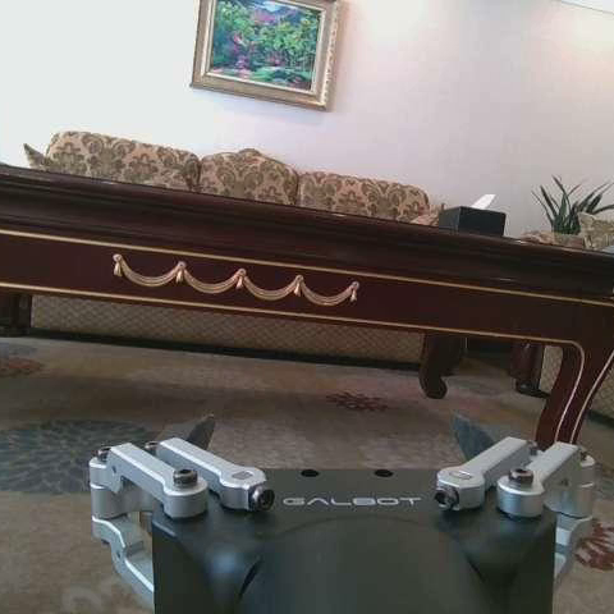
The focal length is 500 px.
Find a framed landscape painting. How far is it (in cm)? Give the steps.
Location: (266, 50)
Edge pixels: (197, 42), (333, 55)
Apparent size = √((333 - 197)² + (55 - 42)²) = 137 px
Actual size ≈ 78.9 cm
Depth = focal length × actual size / apparent size = 500 × 78.9 / 137 = 288.0 cm
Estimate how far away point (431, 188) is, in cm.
315.4
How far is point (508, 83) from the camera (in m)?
3.18
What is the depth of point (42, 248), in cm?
87.0
